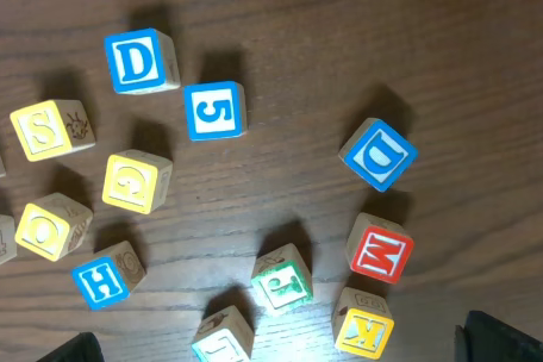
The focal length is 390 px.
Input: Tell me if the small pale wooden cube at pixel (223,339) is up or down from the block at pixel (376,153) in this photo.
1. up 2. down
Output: 2
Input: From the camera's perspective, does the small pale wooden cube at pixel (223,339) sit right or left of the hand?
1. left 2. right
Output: 1
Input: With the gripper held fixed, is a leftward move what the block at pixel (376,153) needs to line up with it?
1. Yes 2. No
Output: 1
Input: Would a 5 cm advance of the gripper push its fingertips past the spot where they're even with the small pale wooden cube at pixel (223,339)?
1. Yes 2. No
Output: 2
